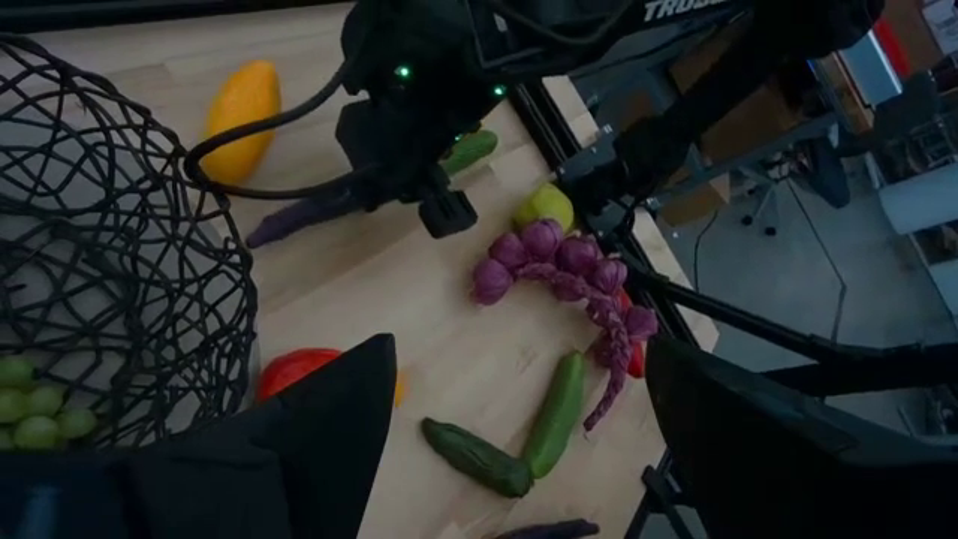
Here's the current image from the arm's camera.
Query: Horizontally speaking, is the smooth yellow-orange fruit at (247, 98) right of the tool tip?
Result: no
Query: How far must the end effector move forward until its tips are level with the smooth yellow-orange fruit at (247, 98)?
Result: 0.329m
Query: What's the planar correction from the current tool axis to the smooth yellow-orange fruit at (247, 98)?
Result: left by 0.206m and up by 0.056m
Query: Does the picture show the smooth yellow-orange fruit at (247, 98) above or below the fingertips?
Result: above
